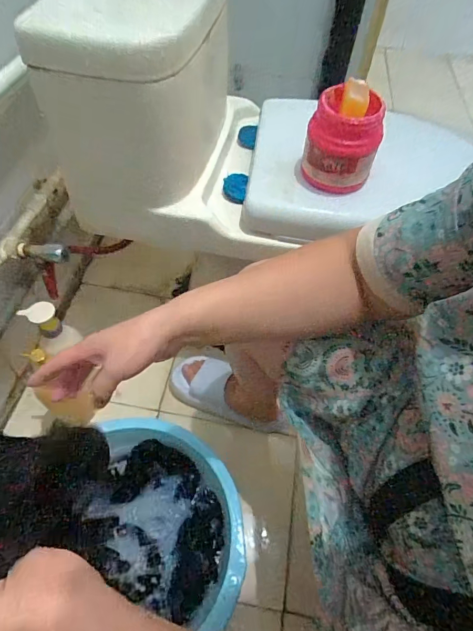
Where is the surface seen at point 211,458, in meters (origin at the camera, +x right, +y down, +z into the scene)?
(-0.040, 0.229, 0.631)

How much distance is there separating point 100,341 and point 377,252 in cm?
26.1

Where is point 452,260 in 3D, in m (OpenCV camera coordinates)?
(0.166, -0.042, 0.302)

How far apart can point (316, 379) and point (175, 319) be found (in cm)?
18.4

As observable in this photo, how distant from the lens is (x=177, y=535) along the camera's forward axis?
634 mm

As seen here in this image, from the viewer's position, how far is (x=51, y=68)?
0.443 meters

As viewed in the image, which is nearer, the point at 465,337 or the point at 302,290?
the point at 465,337

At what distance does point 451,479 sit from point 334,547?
0.658 feet

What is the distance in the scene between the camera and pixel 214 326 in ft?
1.265

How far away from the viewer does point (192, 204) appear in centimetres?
60.0

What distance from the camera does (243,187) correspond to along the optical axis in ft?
2.094

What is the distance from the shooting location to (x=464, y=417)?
0.282m

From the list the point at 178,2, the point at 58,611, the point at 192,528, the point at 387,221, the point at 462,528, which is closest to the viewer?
the point at 58,611

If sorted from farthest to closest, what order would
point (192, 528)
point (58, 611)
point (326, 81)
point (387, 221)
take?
1. point (326, 81)
2. point (192, 528)
3. point (387, 221)
4. point (58, 611)

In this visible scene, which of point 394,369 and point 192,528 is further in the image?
point 192,528

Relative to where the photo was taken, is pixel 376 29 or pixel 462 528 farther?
pixel 376 29

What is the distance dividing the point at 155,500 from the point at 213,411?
0.215 m

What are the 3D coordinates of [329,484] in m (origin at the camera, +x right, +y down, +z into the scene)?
(0.113, 0.205, 0.477)

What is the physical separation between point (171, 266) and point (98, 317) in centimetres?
23.0

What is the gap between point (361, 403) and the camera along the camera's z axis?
17.15 inches

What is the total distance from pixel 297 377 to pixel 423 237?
0.695 ft

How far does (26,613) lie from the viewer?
0.755ft

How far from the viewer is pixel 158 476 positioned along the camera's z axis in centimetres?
67.8
